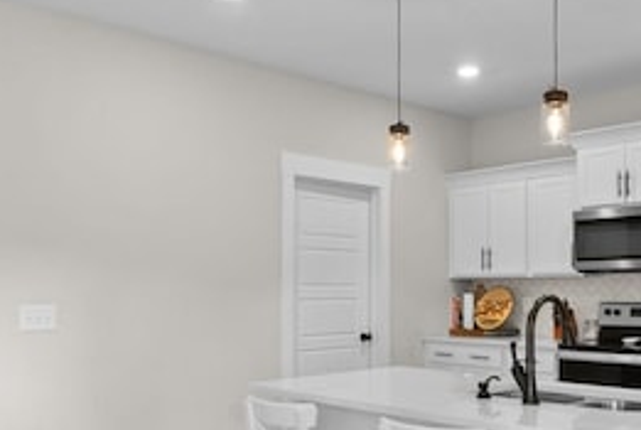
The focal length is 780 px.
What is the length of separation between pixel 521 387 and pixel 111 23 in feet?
9.99

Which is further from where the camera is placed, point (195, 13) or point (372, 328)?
point (372, 328)

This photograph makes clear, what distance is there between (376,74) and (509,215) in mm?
1531

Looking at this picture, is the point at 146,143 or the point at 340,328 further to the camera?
the point at 340,328

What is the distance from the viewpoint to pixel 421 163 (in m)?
6.15

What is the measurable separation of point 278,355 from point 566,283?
7.55 ft

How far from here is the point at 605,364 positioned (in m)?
4.78

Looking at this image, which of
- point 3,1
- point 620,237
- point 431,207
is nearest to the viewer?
point 3,1

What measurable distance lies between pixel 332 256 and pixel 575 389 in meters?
2.93

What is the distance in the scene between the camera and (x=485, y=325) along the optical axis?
611cm

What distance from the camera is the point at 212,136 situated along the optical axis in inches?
192

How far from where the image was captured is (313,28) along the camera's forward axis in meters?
4.43

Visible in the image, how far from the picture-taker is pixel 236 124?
5000 millimetres

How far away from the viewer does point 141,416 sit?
437 centimetres

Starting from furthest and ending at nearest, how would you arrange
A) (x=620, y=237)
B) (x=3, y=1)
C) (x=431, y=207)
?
(x=431, y=207) → (x=620, y=237) → (x=3, y=1)

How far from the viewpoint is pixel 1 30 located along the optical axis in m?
4.10

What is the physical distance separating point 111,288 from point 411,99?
9.13 feet

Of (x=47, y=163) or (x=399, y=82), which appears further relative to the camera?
(x=399, y=82)

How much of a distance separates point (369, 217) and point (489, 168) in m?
1.14

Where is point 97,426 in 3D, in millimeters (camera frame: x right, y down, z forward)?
(-1177, 1136, 4196)

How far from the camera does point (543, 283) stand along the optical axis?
5.96m

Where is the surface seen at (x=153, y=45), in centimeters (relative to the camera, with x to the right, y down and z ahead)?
(-93, -95, 468)

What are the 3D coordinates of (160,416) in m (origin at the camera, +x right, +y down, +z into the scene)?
(-0.90, 1.16, 4.45)
